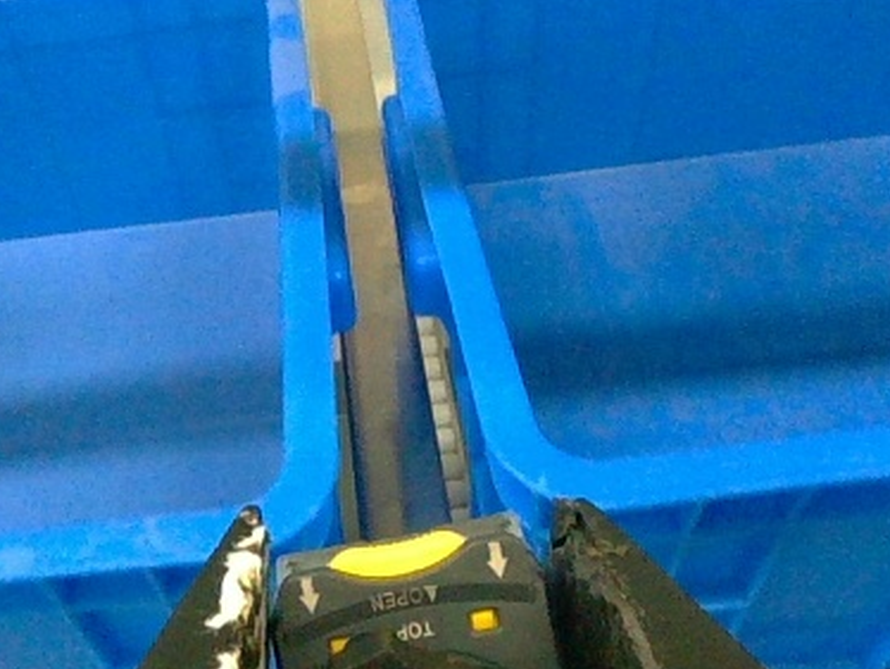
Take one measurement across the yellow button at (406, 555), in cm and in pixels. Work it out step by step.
Physical size ≈ 1.3 cm
Edge pixels: (337, 569), (463, 545)
Size in pixels = √((463 - 337)² + (569 - 545)²) = 128 px
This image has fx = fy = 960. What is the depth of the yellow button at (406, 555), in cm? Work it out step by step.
Distance from the camera = focal length × physical size / size in pixels = 960 × 1.3 / 128 = 9.8 cm
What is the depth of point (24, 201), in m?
0.545
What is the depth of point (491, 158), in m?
0.545
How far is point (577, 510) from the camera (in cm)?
9.6
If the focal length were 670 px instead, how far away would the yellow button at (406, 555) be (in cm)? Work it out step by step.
Distance from the camera = focal length × physical size / size in pixels = 670 × 1.3 / 128 = 6.8 cm
